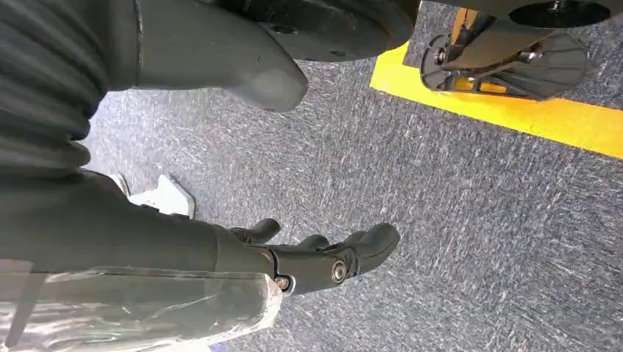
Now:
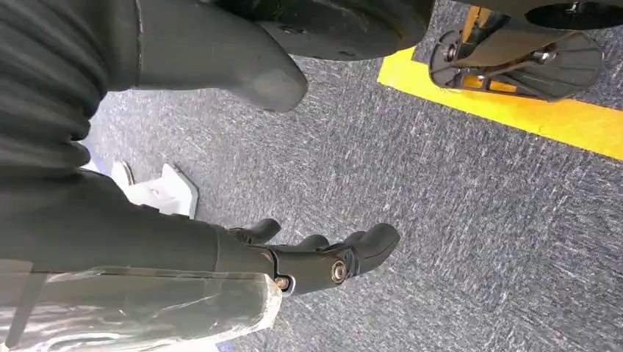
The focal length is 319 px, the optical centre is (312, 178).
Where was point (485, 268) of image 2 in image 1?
[484, 268]
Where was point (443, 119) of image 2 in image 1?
[436, 121]
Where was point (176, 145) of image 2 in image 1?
[172, 156]
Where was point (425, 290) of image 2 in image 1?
[425, 293]
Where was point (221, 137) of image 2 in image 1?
[216, 146]
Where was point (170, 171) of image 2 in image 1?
[166, 182]
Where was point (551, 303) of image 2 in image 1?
[550, 301]
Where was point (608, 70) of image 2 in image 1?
[594, 68]
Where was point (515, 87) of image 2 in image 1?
[505, 88]
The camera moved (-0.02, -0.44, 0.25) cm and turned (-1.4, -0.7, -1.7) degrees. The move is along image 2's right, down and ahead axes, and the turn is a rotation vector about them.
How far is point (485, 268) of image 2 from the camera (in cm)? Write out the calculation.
Match in image 1: (484, 268)
Lens distortion: small
Corrected for the turn = (484, 268) rotated by (1.4, 0.7, 1.7) degrees = (485, 265)
Shift in y = 265 − 268 = -3 px, too small to triangulate
Depth ≈ 54.2 cm
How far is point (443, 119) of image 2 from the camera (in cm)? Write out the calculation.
Match in image 1: (436, 121)
Lens distortion: small
Corrected for the turn = (436, 121) rotated by (1.4, 0.7, 1.7) degrees = (443, 116)
Shift in y = 116 − 119 = -3 px, too small to triangulate
Depth ≈ 56.2 cm
